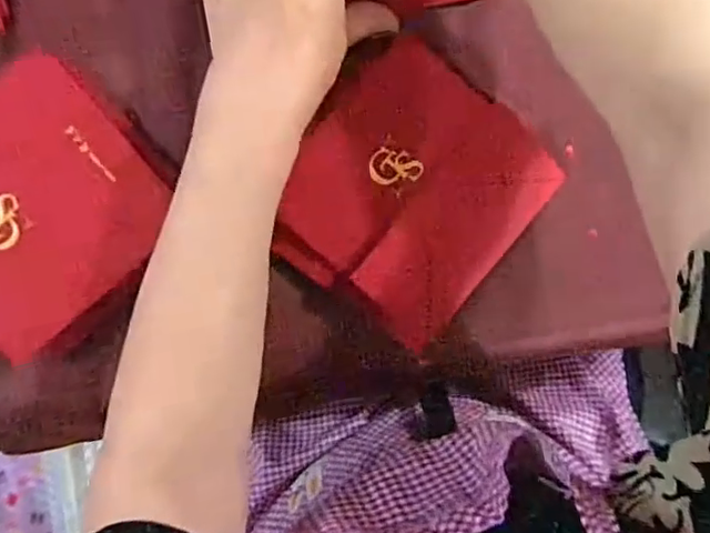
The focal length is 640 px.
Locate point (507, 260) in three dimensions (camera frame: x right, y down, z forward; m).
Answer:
(0.101, -0.004, 0.417)

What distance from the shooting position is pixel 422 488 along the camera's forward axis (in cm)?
37.2

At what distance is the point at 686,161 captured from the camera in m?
0.276

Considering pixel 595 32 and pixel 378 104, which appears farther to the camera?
pixel 378 104

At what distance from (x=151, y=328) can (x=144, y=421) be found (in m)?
0.047

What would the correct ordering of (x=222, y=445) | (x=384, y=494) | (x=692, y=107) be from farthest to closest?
(x=384, y=494) → (x=222, y=445) → (x=692, y=107)

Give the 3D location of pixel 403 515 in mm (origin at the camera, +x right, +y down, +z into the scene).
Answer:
(27, 137, 348)

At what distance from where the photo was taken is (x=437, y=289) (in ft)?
1.369

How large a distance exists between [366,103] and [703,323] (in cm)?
23.9

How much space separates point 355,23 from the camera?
39.3 cm

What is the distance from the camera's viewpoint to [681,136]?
27.6 centimetres

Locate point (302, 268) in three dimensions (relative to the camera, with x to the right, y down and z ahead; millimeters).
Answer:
(-33, 1, 406)

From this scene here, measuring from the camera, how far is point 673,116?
0.906 feet

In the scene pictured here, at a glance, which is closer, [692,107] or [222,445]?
[692,107]

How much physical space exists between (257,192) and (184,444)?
0.446 ft

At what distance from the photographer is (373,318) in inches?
16.39

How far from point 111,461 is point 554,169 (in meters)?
0.304

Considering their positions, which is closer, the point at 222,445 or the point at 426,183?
the point at 222,445

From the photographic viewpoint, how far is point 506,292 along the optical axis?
417mm

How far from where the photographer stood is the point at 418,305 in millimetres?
417

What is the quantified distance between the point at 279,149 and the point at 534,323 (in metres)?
0.202

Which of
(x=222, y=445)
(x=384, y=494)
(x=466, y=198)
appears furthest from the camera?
(x=466, y=198)

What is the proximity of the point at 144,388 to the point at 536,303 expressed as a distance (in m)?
0.245
